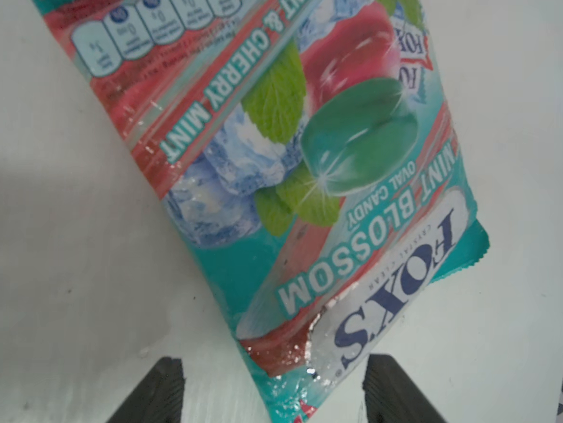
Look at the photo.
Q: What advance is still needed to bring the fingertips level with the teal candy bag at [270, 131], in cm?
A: 1.8 cm
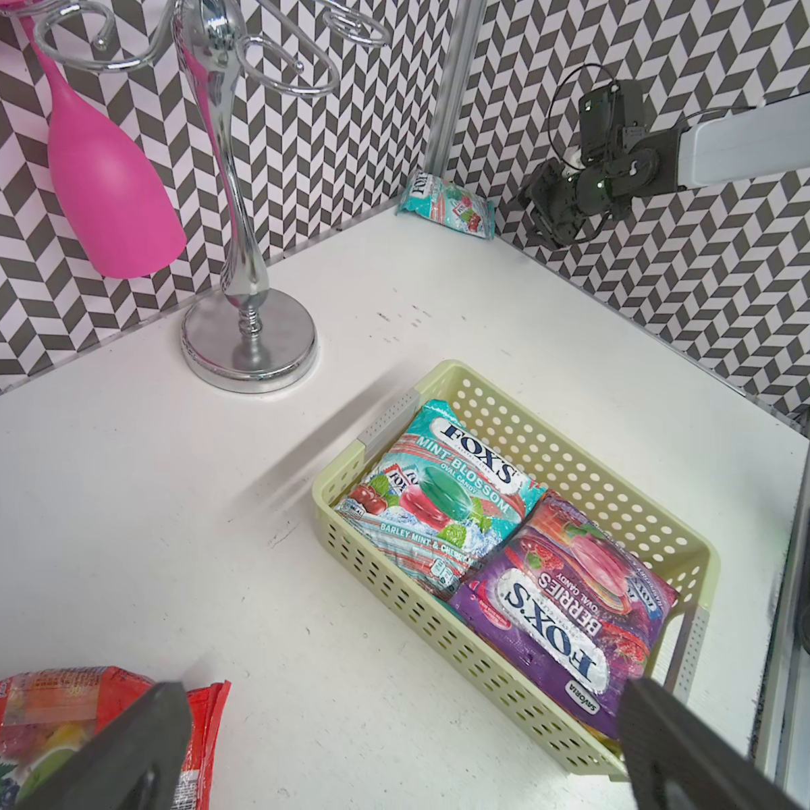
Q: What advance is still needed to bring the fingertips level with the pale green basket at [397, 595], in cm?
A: 20.2 cm
